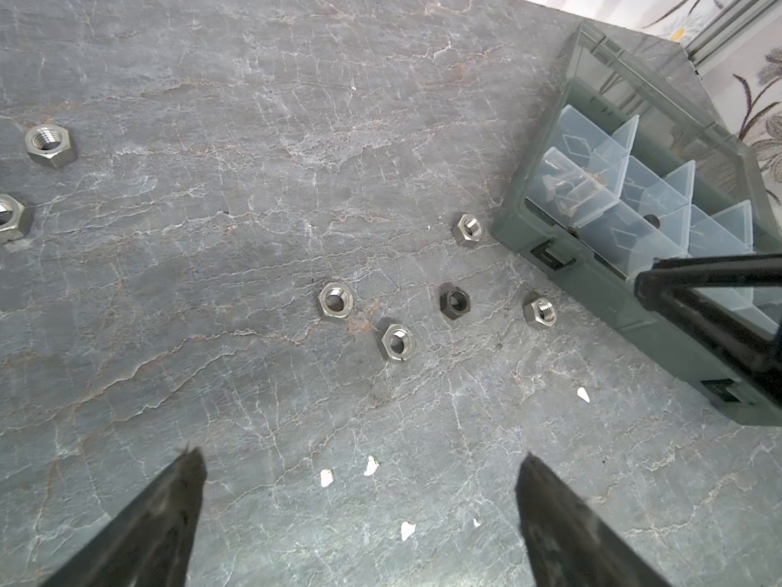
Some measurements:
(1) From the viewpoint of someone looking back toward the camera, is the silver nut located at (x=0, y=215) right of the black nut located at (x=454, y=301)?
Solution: yes
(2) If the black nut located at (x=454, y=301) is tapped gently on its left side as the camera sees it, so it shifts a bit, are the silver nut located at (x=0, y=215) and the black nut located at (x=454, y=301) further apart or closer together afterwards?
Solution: further apart
